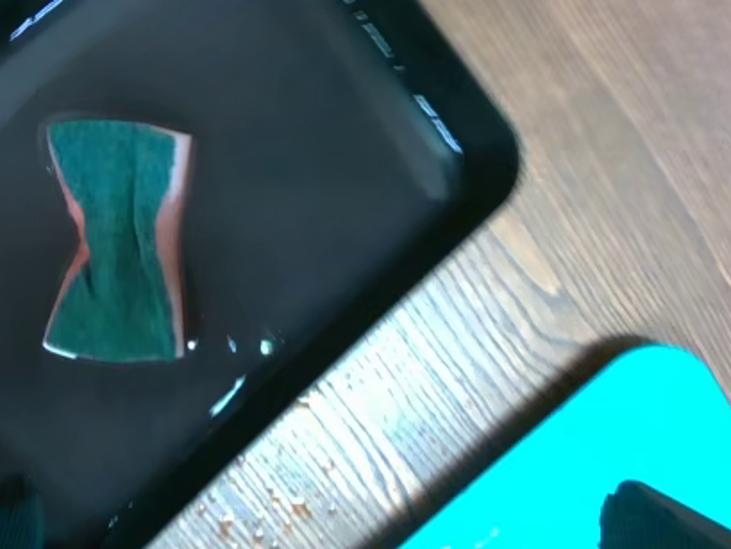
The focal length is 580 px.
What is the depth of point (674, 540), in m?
0.077
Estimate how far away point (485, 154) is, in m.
0.264
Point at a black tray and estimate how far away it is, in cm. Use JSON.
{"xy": [304, 70], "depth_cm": 25.7}
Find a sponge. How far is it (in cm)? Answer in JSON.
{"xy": [120, 160], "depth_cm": 21.4}
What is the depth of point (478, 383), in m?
0.296
